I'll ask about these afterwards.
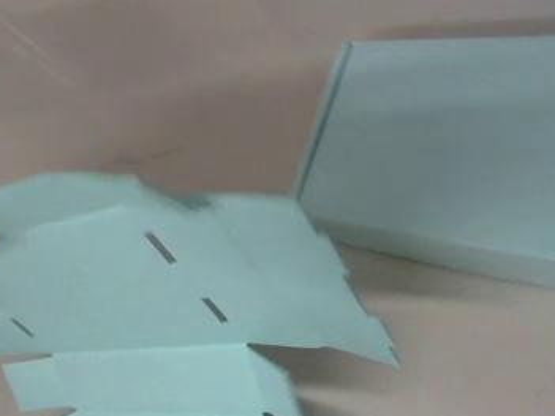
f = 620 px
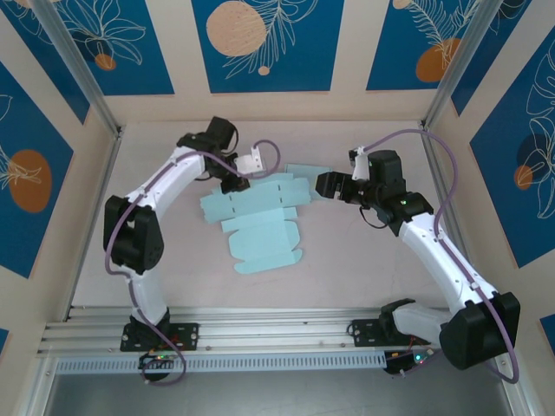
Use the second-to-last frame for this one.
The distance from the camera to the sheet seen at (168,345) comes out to three hundred twenty-six millimetres.
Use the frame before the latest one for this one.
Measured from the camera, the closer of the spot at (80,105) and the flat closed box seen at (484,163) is the flat closed box seen at (484,163).
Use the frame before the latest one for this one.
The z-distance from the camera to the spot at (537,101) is two hundred eighty-six millimetres.
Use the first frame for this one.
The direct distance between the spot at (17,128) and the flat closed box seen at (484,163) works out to four hundred twenty-two millimetres.
